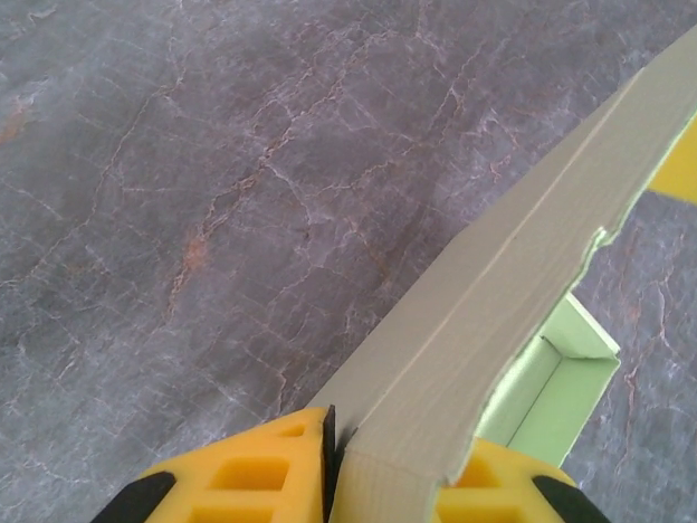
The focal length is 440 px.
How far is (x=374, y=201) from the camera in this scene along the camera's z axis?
254 millimetres

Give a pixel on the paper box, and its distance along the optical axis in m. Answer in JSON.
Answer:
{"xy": [497, 321], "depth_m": 0.064}

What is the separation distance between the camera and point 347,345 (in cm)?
22.8

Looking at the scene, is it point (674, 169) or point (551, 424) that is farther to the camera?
point (551, 424)

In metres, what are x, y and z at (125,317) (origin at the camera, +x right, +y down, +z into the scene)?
(-0.101, 0.026, 0.197)

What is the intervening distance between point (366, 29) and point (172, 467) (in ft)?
0.93

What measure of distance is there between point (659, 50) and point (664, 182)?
1.096ft

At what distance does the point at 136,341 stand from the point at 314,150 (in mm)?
135

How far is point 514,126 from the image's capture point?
30.3 centimetres

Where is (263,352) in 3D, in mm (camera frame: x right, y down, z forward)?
(-42, 44, 213)

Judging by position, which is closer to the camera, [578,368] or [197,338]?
[197,338]

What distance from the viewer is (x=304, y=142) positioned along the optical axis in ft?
0.81

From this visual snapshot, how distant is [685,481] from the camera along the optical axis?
27.8cm

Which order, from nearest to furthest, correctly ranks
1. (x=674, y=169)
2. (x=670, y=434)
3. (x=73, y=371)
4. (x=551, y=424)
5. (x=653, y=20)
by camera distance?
(x=674, y=169), (x=73, y=371), (x=551, y=424), (x=670, y=434), (x=653, y=20)

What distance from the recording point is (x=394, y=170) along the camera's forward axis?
26.3 cm

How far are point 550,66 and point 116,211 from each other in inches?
12.40

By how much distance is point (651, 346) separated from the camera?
296 mm

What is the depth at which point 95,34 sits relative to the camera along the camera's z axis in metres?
0.22
